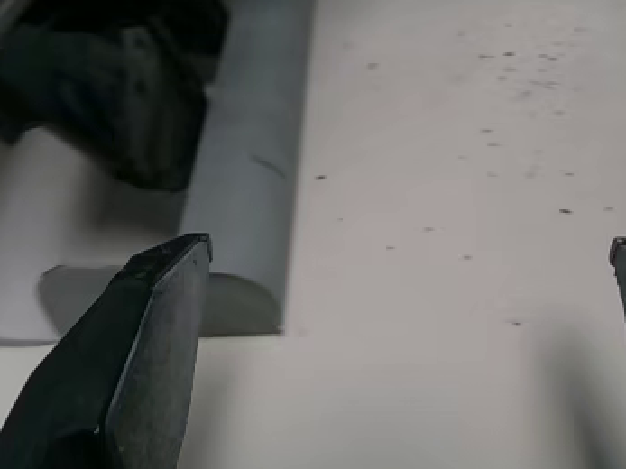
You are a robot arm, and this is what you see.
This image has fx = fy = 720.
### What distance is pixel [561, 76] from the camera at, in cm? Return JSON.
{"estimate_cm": 20.6}

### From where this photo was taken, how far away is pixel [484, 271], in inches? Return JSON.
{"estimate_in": 6.7}

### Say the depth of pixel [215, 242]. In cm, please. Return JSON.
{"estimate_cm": 15.8}

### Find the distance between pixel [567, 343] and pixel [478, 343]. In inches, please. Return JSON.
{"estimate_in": 0.7}

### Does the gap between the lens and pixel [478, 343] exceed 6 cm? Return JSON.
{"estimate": true}

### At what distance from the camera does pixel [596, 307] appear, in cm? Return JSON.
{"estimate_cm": 15.8}

